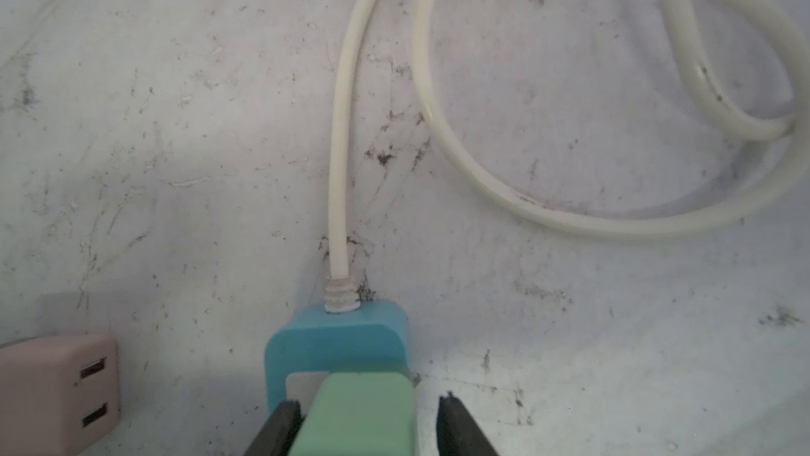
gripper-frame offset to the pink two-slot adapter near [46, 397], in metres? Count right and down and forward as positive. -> -0.121, 0.027, 0.028
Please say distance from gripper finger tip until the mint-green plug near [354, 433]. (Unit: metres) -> 0.027
